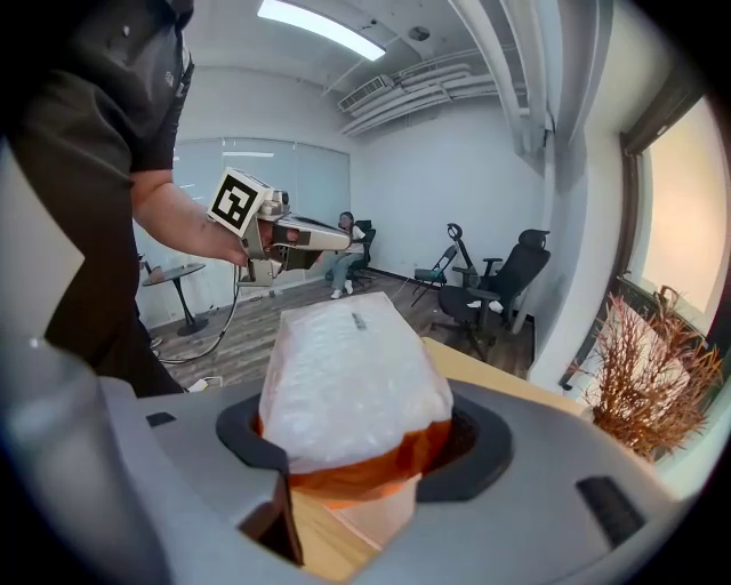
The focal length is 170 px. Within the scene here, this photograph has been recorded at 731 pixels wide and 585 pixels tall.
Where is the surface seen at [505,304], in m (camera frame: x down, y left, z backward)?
(0.102, -1.056, -1.094)

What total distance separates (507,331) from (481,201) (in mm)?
1611

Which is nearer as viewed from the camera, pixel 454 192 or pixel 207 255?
pixel 207 255

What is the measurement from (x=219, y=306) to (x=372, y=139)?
3.837 m

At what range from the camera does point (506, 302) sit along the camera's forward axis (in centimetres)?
107.7

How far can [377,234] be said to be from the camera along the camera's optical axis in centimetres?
318.9

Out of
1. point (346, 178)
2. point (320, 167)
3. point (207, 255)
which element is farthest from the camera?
point (346, 178)

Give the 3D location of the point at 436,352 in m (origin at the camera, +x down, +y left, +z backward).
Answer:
(0.157, -0.182, -0.409)

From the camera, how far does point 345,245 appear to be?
249 mm

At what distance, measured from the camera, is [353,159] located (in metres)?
2.915

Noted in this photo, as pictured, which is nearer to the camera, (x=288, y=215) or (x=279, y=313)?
(x=288, y=215)

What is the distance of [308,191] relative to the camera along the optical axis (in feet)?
8.654

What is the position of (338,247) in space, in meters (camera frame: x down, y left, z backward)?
(-0.065, 0.040, -0.249)

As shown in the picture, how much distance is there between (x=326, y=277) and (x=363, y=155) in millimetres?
2464

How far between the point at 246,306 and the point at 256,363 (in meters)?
1.293

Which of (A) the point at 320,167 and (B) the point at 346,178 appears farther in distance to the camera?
(B) the point at 346,178

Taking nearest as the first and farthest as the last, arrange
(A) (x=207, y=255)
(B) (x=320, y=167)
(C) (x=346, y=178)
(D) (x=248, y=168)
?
(A) (x=207, y=255)
(D) (x=248, y=168)
(B) (x=320, y=167)
(C) (x=346, y=178)

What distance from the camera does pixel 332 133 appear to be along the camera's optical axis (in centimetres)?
245.4

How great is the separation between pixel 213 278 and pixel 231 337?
107.3 cm

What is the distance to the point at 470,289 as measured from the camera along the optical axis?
1.064 metres

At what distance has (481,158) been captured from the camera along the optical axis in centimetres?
159.8

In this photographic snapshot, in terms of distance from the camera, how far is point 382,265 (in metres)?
3.353

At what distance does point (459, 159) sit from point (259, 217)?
8.790 ft
